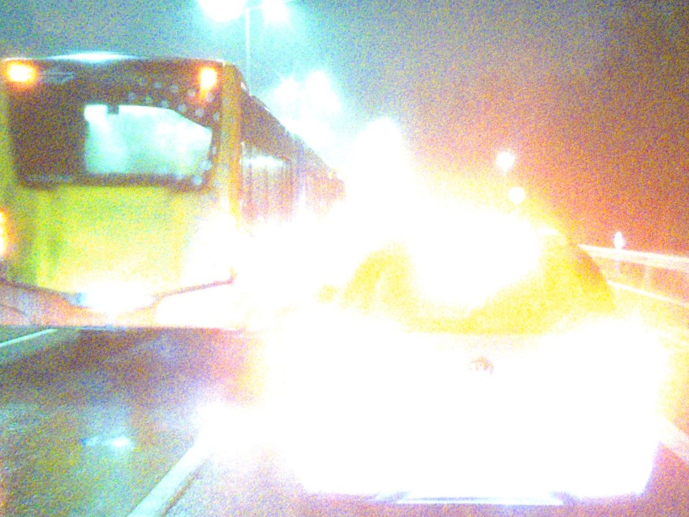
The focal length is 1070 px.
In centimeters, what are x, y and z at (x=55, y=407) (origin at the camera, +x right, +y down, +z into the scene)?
(-286, 140, 1102)

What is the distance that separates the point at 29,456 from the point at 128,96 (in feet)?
11.5

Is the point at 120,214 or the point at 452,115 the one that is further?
the point at 120,214

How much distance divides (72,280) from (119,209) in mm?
811

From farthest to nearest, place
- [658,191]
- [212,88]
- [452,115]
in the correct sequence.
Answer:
[658,191]
[212,88]
[452,115]

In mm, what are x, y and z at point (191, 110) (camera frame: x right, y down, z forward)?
(-1534, -1416, 10912)

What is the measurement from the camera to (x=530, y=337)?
4678 millimetres

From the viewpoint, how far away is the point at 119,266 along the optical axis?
11.0 metres

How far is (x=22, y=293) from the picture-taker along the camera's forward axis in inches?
434

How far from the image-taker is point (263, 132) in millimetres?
10963

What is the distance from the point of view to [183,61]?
10.9 m

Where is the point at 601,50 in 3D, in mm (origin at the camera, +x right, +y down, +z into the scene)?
(12808, -9878, 52425)

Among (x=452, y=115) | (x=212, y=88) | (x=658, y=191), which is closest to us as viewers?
(x=452, y=115)

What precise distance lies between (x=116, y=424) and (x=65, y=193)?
2.25 m

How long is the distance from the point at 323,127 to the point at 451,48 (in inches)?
157

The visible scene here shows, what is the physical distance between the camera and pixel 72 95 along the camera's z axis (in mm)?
10914

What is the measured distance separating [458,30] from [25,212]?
24.5ft

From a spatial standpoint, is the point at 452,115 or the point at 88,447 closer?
the point at 452,115

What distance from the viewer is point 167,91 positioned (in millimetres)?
10916

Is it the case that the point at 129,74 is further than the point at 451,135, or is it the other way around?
the point at 129,74

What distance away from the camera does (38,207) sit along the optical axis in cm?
1096

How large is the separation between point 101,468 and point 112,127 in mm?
3211

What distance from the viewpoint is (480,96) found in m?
4.82
